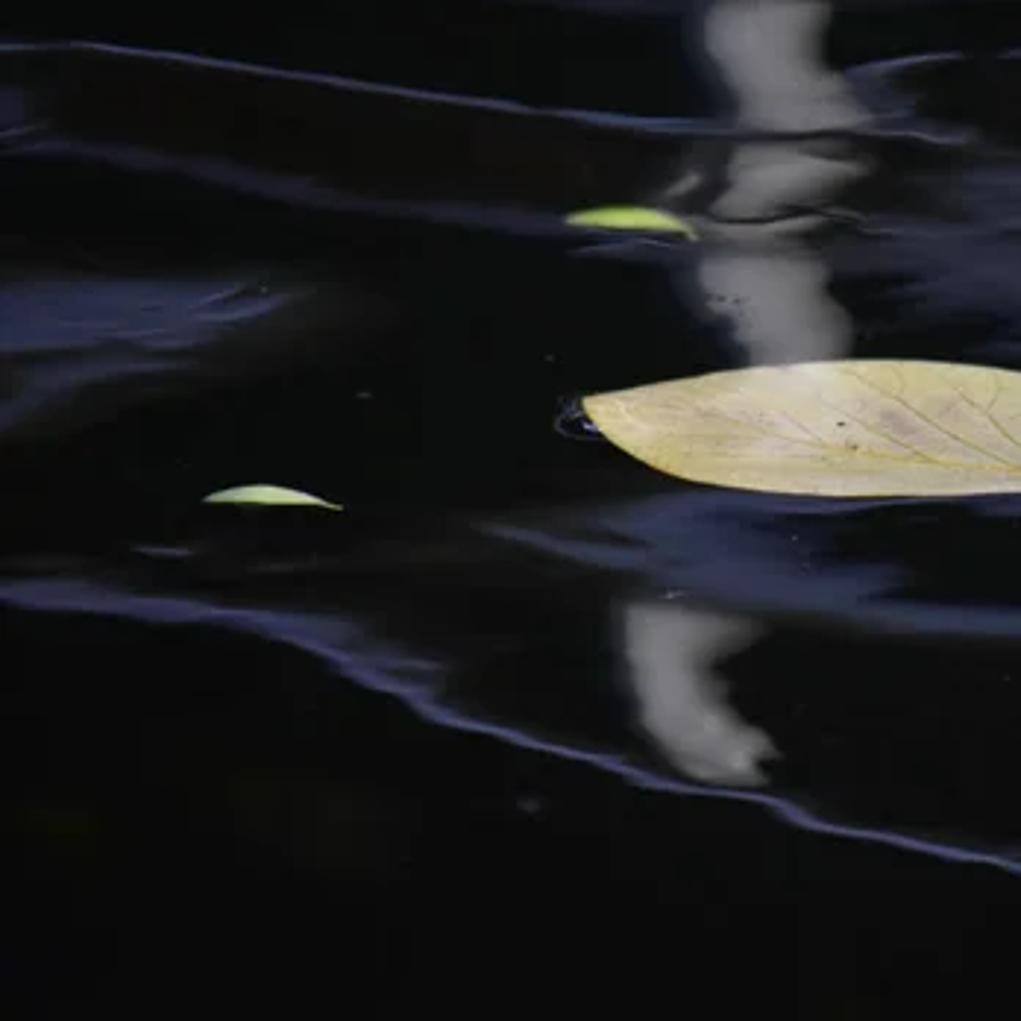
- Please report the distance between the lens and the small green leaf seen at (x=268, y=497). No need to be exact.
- Approximately 55 centimeters.
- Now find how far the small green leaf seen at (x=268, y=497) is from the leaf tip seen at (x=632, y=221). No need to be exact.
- ~13 centimeters
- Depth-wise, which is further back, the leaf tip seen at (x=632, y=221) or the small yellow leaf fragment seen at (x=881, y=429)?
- The farther one is the leaf tip.
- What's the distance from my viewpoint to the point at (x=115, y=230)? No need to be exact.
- About 66 centimeters from the camera.
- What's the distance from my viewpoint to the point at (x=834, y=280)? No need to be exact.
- It's roughly 64 centimeters from the lens.
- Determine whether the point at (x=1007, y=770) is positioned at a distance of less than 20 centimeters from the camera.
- no
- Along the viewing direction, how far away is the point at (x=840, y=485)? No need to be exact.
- I'd say 56 centimeters.
